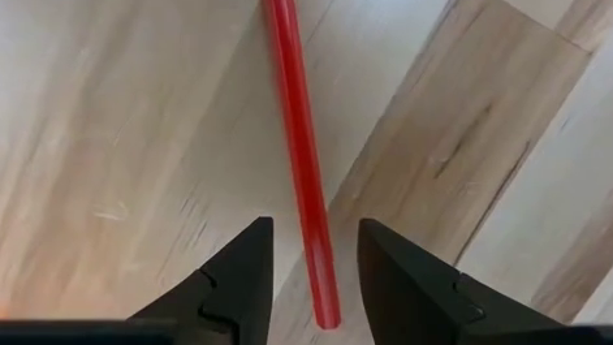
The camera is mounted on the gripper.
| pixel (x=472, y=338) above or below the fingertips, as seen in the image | below |
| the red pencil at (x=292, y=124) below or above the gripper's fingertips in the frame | above |
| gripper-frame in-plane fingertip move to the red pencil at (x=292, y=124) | 8 mm to the left, then 27 mm up |
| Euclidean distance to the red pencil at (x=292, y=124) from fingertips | 32 mm |
